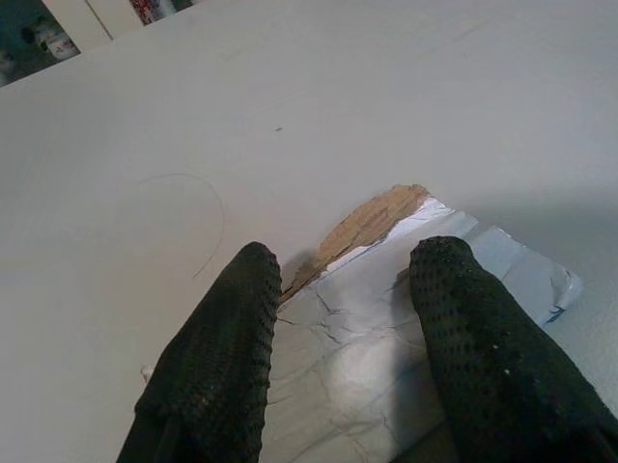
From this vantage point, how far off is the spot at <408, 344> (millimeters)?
About 95 mm
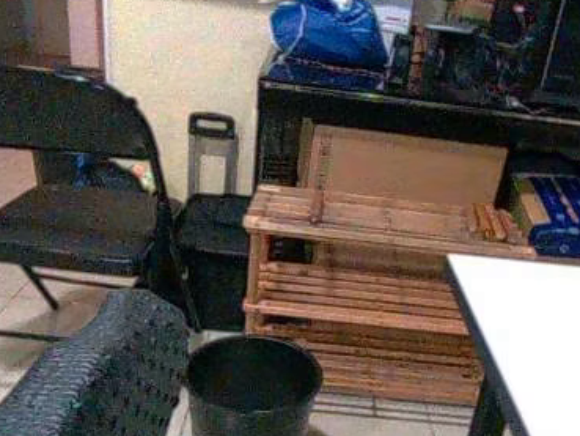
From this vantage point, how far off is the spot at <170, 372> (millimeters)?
About 99 mm
